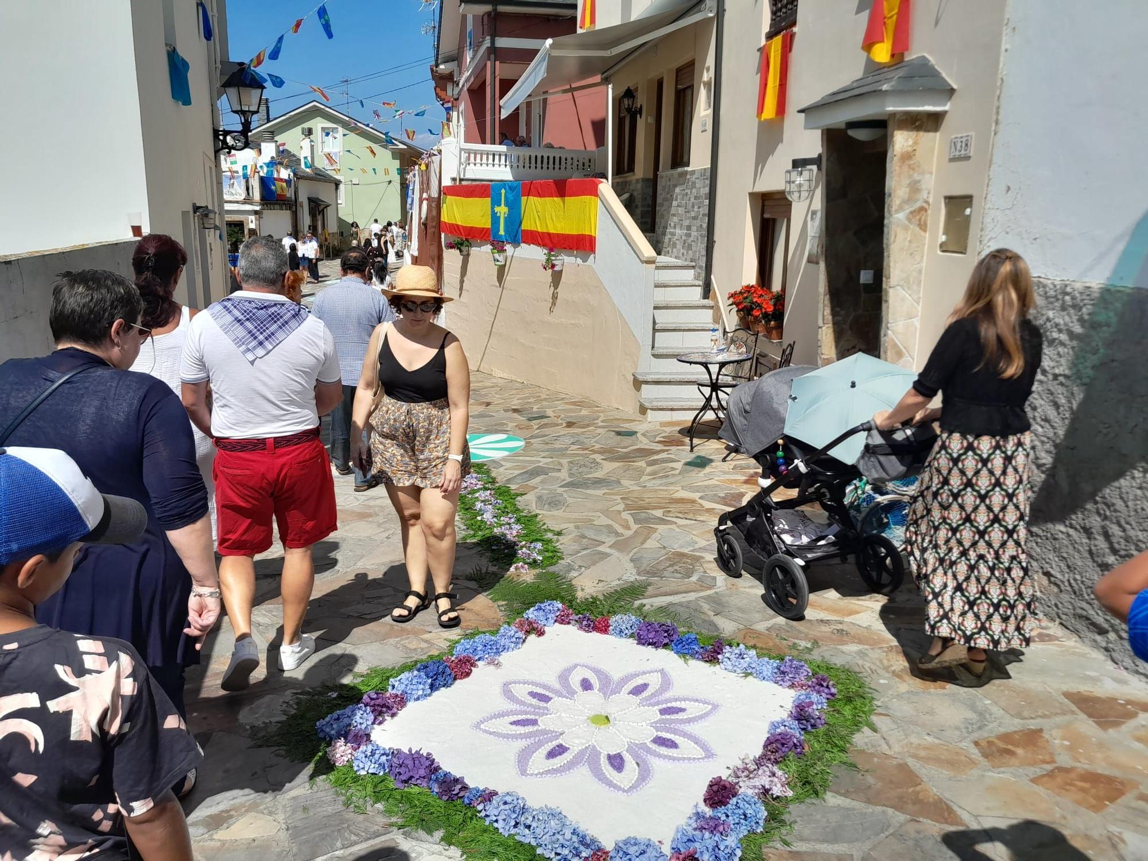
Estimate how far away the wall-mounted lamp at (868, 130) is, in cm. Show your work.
Edge pixels: (846, 132), (887, 129)
Real span ≈ 35.5 cm
Span in the image = √((887 − 846)² + (132 − 129)²) = 41 px
Focal length ≈ 850 px
Depth = focal length × real span ÷ span in the image = 850 × 35.5 ÷ 41 = 736.0 cm
